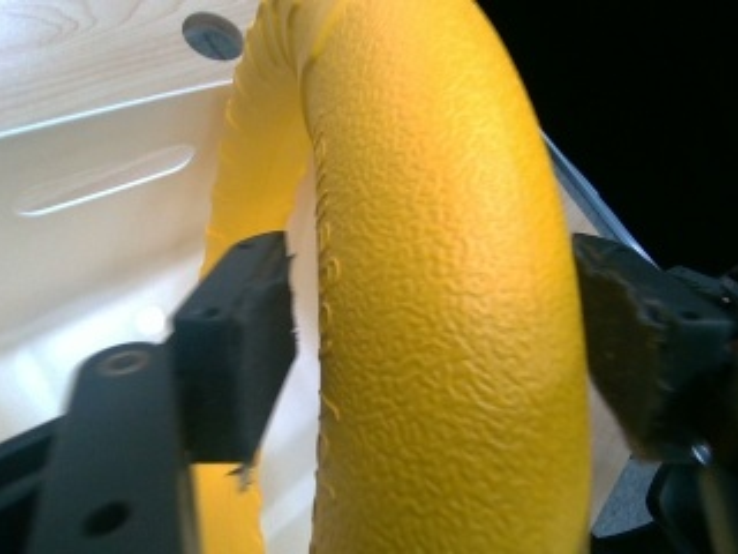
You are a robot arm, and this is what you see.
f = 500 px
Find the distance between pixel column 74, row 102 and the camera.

approx. 35 cm

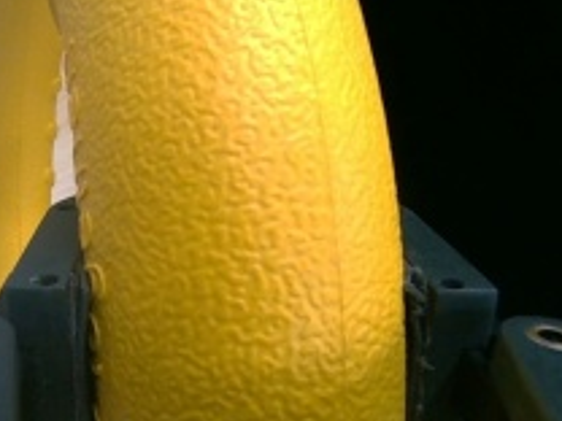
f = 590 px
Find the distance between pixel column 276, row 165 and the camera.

approx. 7 cm

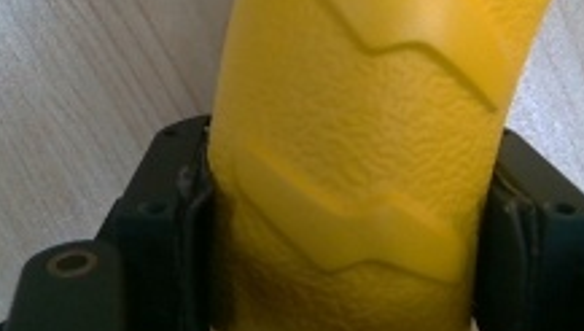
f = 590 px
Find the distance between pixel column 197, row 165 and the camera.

approx. 8 cm

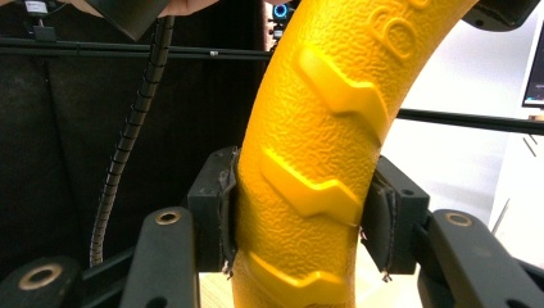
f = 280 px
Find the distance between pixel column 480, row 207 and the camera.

approx. 139 cm

